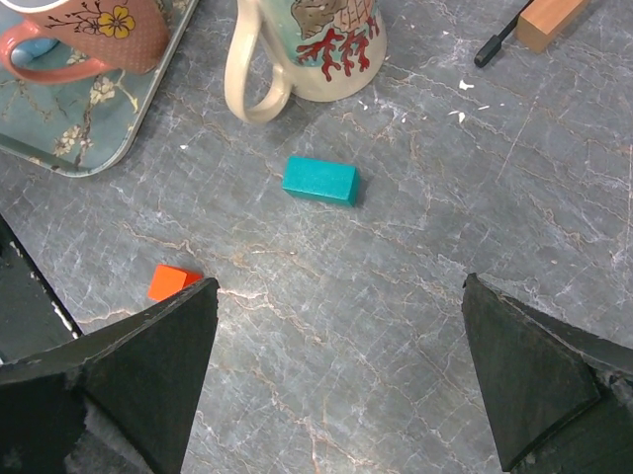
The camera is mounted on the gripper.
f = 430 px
- which closer to hand, the tray near (64, 125) or the orange block near (172, 278): the orange block
- the teal block near (318, 180) L-R distance from jaws: 0.016 m to the left
- end effector tip to the mug near (323, 35) distance: 0.181 m
